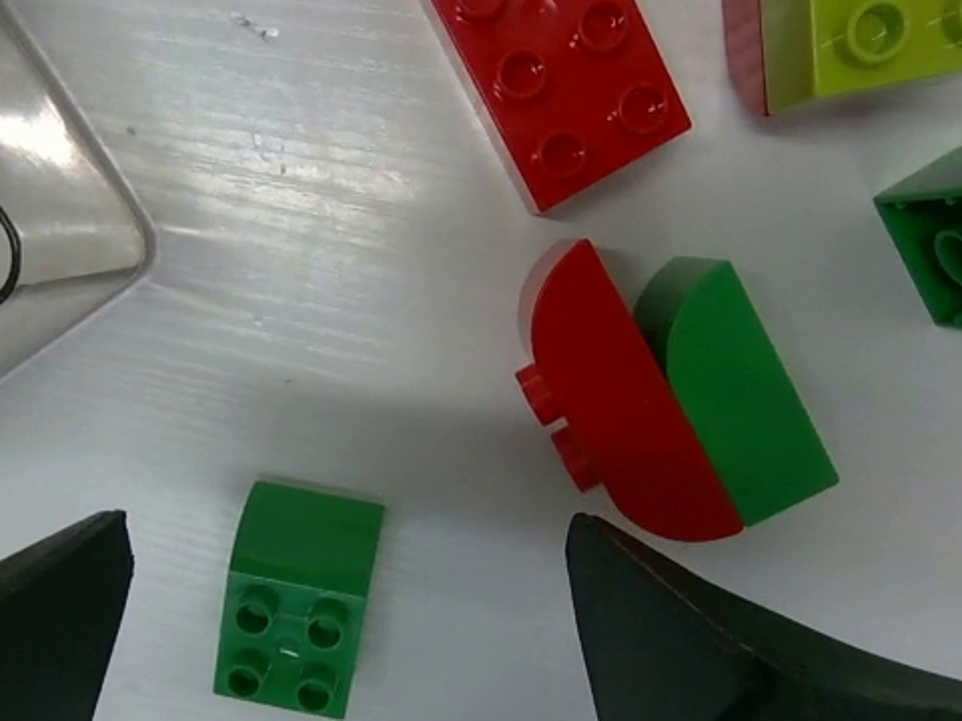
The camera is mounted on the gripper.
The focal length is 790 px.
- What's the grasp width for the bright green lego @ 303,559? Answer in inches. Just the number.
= 1.2
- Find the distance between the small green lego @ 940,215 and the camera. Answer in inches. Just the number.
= 5.9
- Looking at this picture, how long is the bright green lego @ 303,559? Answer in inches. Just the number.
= 1.9
